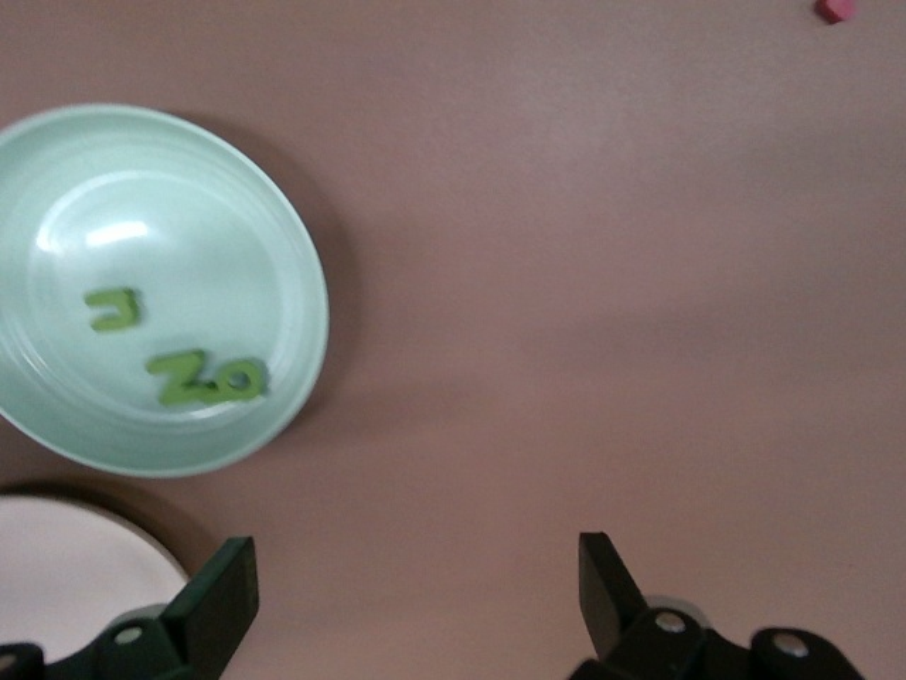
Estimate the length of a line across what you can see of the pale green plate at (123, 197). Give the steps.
Actual size ≈ 19.5 cm
Edge pixels: (164, 115), (164, 475)
Size in pixels = 475 − 115 = 360 px
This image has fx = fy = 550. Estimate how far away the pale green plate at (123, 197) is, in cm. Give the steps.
Depth = focal length × actual size / size in pixels = 550 × 19.5 / 360 = 29.8 cm
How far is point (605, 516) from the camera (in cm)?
37.8
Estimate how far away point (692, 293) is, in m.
0.339
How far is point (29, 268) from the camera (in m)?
0.296
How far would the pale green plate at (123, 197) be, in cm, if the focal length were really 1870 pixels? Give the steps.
Depth = focal length × actual size / size in pixels = 1870 × 19.5 / 360 = 101.3 cm
